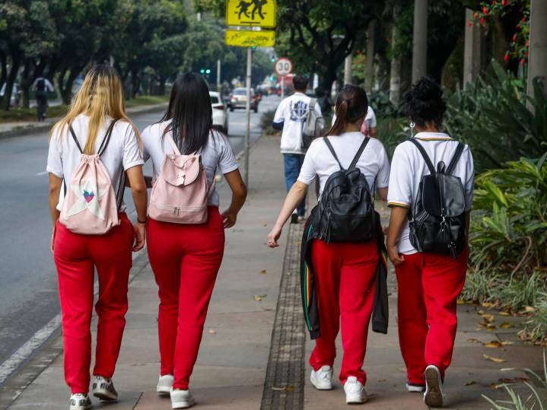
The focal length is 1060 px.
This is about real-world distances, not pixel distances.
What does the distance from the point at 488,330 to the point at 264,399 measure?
222cm

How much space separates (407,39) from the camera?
77.3 ft

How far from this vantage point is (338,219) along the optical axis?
5.47 meters

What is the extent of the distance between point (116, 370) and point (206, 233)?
135cm

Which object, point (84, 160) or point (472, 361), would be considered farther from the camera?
point (472, 361)

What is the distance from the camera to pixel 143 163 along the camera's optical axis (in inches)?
214

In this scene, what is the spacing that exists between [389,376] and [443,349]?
82 centimetres

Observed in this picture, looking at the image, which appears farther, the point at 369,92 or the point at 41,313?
the point at 369,92

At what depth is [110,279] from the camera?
5.50 metres

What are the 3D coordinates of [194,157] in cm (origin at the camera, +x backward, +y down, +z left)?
(-540, -24, 40)

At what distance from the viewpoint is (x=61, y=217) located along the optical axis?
17.5 feet

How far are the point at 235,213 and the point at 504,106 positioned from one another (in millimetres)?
5305

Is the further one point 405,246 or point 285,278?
point 285,278

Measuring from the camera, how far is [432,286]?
218 inches

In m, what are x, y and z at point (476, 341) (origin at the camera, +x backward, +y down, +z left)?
(-7.05, 0.91, -1.35)

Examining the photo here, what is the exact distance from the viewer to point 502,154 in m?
10.5

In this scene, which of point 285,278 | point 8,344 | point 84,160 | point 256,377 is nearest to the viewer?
point 84,160

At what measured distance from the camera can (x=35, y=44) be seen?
41.3 metres

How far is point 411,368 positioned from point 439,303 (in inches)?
19.9

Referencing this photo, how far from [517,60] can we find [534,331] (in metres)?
10.7

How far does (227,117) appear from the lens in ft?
125

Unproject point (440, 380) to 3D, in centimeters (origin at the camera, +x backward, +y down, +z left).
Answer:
(-538, 89, -84)

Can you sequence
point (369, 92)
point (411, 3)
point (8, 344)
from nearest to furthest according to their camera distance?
1. point (8, 344)
2. point (411, 3)
3. point (369, 92)
